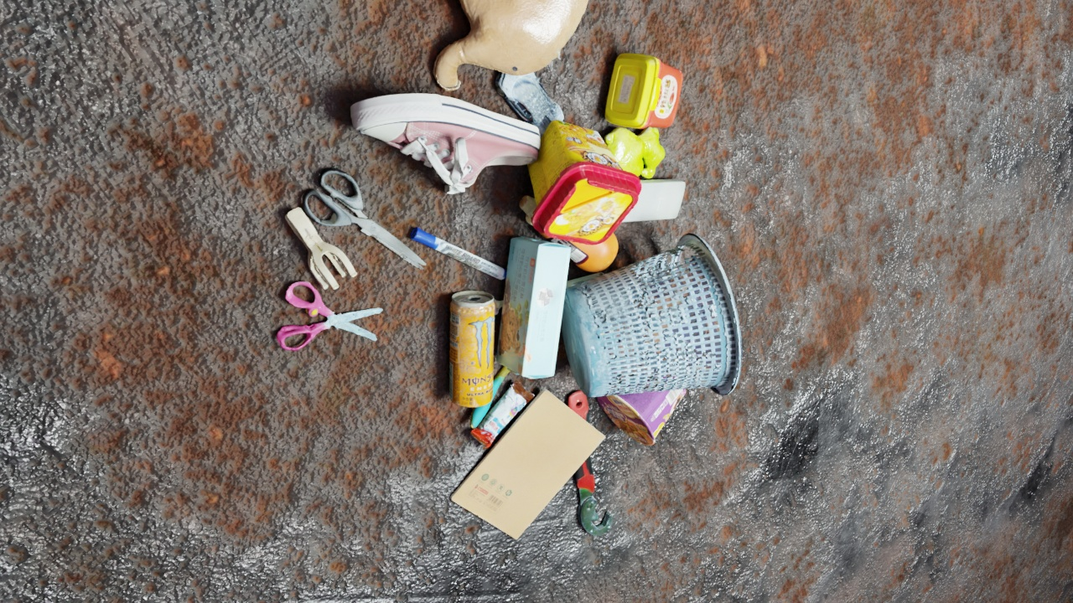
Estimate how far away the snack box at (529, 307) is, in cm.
99.4
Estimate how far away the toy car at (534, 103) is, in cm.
95.3
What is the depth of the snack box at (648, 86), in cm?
100.7
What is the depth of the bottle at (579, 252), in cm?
101.9
